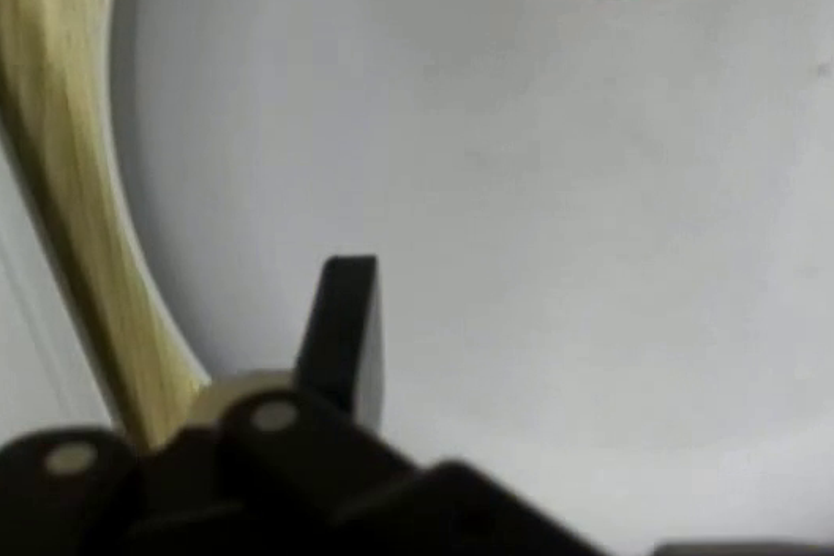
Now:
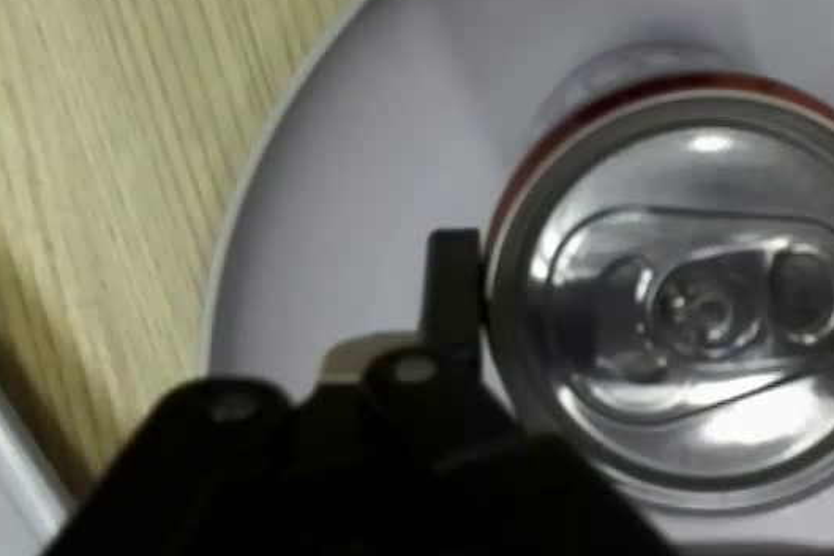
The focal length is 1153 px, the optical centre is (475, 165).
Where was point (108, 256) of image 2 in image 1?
out of view
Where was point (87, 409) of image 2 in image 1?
out of view
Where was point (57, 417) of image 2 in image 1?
out of view
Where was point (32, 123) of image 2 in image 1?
out of view
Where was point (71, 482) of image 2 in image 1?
out of view
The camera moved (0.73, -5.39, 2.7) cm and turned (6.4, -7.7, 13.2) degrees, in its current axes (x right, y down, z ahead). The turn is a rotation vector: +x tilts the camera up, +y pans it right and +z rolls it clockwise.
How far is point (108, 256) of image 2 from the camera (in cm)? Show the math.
Same point in image 1: out of view, so can't triangulate
Depth ≈ 26.5 cm
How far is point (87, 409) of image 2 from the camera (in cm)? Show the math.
Same point in image 1: out of view, so can't triangulate
Depth ≈ 27.4 cm
